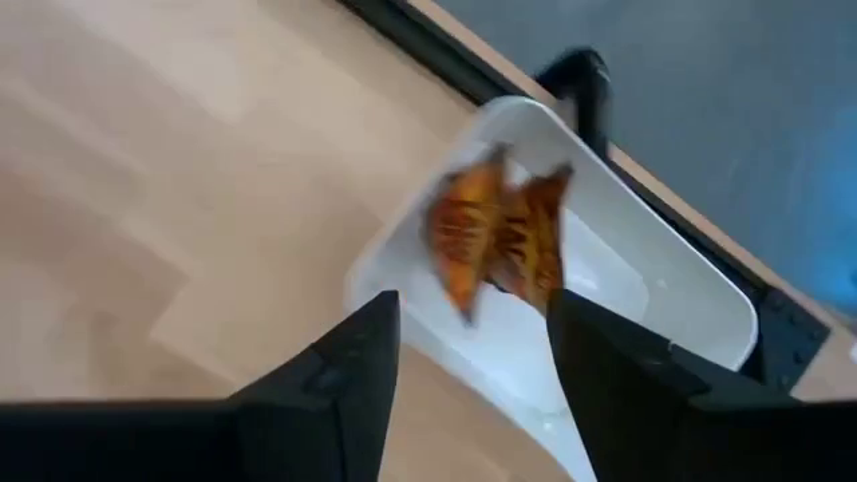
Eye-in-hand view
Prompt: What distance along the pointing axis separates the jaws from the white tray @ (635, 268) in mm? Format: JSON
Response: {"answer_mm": 186}

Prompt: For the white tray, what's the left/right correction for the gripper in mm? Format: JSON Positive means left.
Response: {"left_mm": -136}

